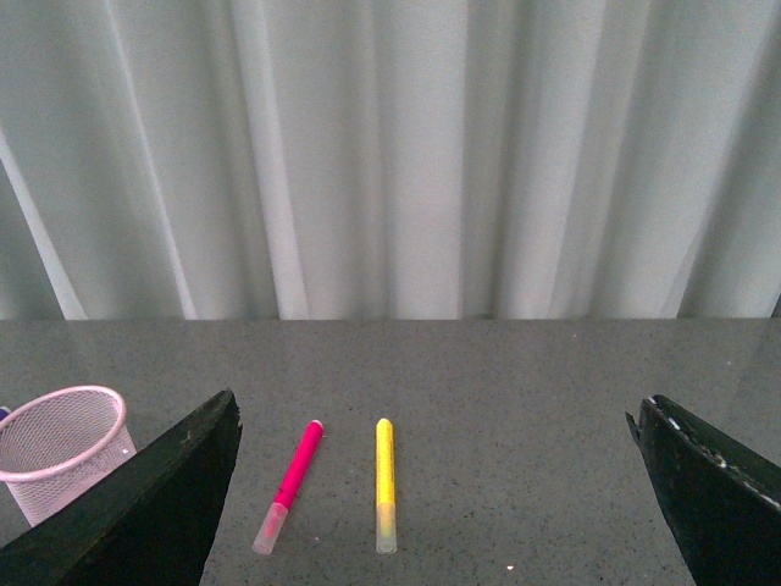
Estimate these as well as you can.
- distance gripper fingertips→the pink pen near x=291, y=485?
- 13.5 inches
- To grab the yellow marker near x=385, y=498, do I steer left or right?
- left
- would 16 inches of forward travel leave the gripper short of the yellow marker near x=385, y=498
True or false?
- false
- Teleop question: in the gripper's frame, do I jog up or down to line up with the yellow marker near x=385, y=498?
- down
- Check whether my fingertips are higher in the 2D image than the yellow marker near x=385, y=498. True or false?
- true
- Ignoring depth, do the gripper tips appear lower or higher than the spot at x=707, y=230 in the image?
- lower
